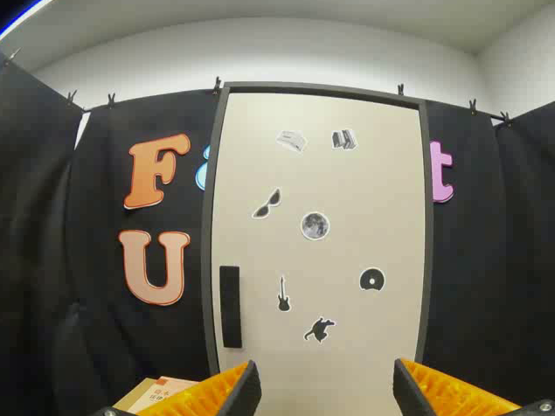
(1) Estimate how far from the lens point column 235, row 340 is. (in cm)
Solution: 36.2 centimeters or so.
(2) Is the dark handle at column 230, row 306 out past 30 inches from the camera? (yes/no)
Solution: No
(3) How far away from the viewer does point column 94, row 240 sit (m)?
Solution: Depth: 0.970 meters.
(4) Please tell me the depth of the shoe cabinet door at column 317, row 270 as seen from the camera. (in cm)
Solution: Around 40.6 centimeters.
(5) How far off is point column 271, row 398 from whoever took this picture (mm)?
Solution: Roughly 371 millimeters from the viewpoint.
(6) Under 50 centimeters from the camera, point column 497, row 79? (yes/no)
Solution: No
